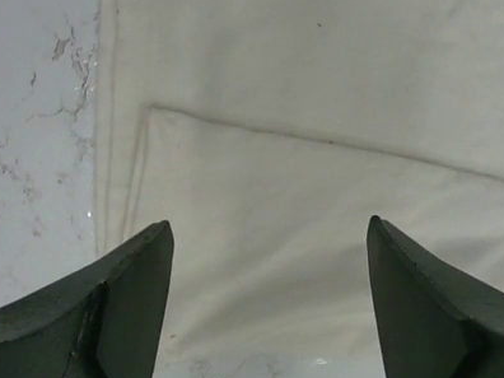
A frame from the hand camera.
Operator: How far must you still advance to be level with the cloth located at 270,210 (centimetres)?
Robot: 8.8 cm
